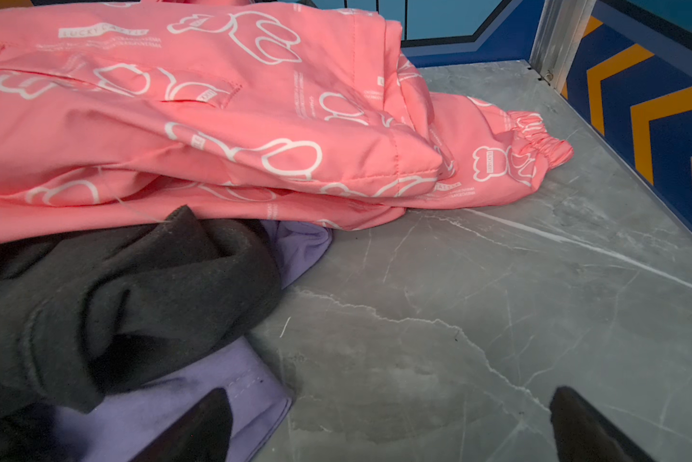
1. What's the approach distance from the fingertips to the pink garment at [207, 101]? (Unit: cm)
~9.6 cm
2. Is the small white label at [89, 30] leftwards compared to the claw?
yes
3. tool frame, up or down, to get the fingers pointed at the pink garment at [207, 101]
up
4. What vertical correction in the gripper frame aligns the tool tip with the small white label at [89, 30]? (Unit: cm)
9.4 cm up
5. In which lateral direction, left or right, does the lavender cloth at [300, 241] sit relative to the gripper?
left
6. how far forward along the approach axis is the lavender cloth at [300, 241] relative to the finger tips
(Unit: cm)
~11.5 cm
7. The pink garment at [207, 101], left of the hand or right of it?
left
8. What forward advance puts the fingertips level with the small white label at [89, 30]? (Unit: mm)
~127 mm
